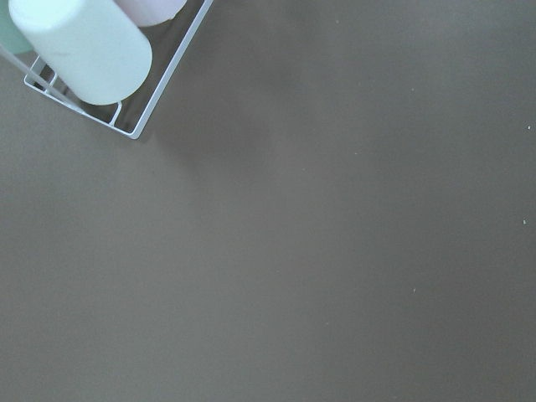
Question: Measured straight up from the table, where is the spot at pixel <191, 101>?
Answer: It's 0 mm up.

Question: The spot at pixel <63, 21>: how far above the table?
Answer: Its height is 158 mm.

